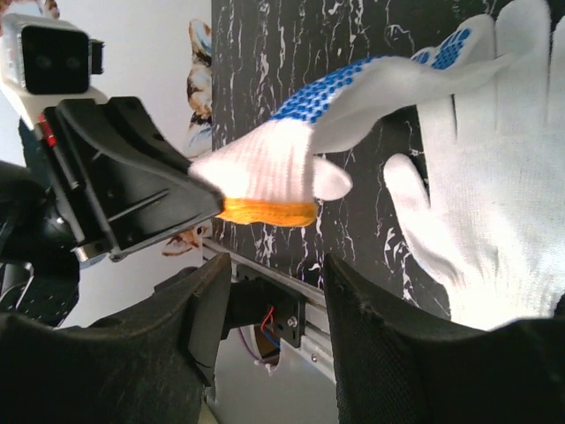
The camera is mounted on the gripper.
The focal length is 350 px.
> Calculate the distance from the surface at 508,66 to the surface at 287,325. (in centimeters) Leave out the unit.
36.0
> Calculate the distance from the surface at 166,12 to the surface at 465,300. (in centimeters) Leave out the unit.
75.8
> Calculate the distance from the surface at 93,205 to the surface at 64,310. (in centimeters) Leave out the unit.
16.1
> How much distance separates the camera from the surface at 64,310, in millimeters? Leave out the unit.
313
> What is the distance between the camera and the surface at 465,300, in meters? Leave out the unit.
0.245
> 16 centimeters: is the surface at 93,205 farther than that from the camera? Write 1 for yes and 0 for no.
1
